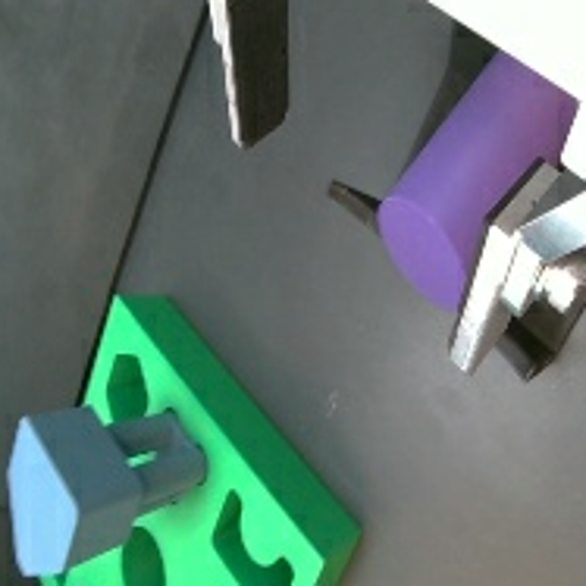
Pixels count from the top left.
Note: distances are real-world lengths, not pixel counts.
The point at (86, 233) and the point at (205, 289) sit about 12.7 cm from each other.
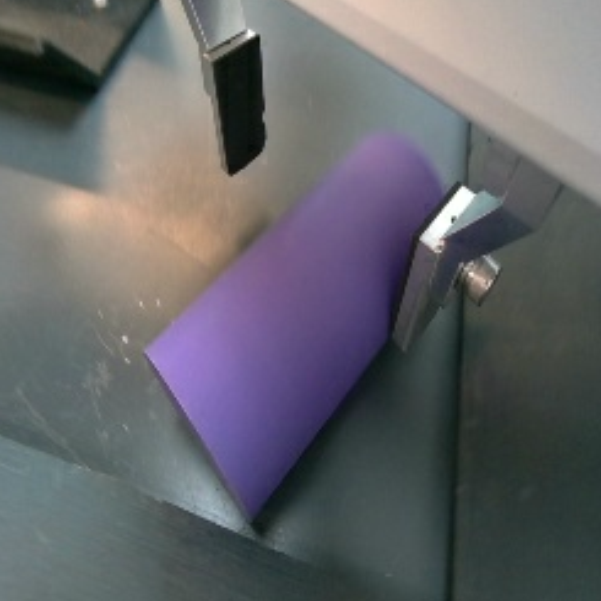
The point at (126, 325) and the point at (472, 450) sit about 13.6 cm from each other.
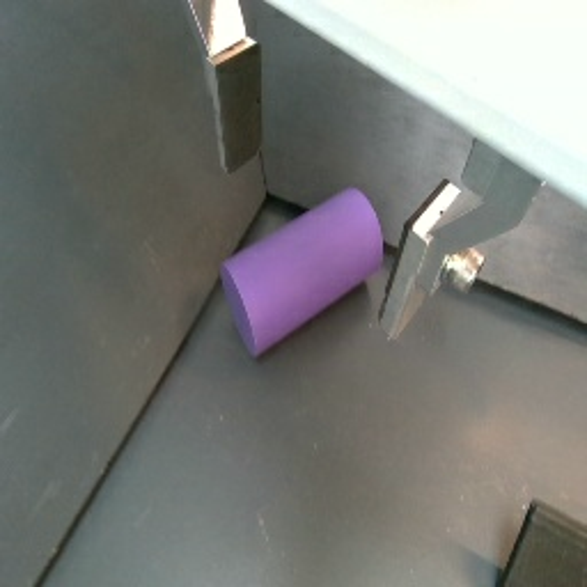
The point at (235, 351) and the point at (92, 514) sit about 10.7 cm from each other.
